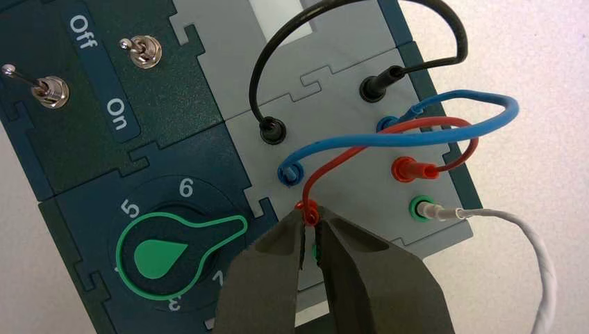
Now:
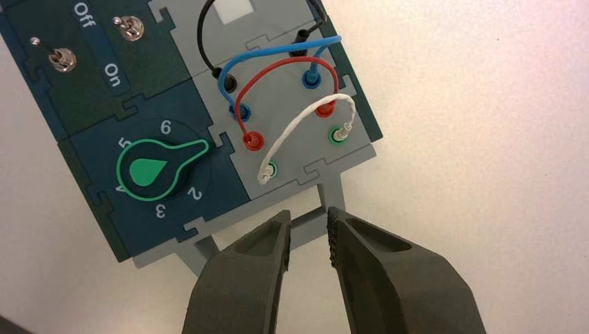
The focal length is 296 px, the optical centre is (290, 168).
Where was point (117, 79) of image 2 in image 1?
[122, 120]
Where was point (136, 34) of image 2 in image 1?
[151, 60]
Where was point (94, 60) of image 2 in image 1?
[92, 94]
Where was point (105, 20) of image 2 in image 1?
[110, 40]
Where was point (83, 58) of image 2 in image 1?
[78, 89]
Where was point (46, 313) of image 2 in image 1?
out of view
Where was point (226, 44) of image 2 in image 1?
[273, 77]
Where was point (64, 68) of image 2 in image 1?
[53, 103]
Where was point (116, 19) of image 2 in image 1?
[124, 42]
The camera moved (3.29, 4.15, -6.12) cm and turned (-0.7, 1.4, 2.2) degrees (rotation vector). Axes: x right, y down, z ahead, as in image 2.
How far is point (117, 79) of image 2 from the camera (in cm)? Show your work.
Match in image 1: (122, 120)
Lens distortion: small
Without the rotation = (122, 120) rotated by (0.7, -1.4, -2.2) degrees = (110, 122)
Parallax in y = 122 − 79 = 43 px
Pixels from centre = 122 − 168 = -46 px
Depth = (focal length × move down − pixels from centre × move ahead) ÷ parallax = (296 × 4.15 − (-46) × (-6.12)) ÷ 43 = (1228.4 − 281.52) ÷ 43 = 946.88 ÷ 43 = 22.0 cm
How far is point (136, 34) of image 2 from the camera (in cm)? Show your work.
Match in image 1: (151, 60)
Lens distortion: small
Without the rotation = (151, 60) rotated by (0.7, -1.4, -2.2) degrees = (137, 60)
Parallax in y = 60 − 34 = 26 px
Pixels from centre = 60 − 168 = -108 px
Depth = (focal length × move down − pixels from centre × move ahead) ÷ parallax = (296 × 4.15 − (-108) × (-6.12)) ÷ 26 = (1228.4 − 660.96) ÷ 26 = 567.44 ÷ 26 = 21.8 cm
